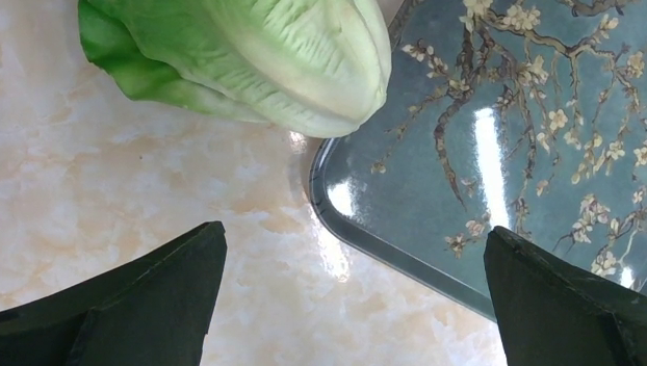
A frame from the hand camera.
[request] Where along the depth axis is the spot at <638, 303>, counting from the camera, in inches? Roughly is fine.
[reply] Roughly 3 inches
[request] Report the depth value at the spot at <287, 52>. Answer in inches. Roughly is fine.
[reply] Roughly 8 inches
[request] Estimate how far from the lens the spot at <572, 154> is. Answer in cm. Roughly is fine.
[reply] Roughly 32 centimeters
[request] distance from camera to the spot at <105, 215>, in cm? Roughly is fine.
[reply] Roughly 29 centimeters
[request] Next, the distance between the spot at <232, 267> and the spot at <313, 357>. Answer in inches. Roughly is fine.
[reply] Roughly 4 inches
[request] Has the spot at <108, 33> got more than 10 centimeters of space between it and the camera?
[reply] Yep
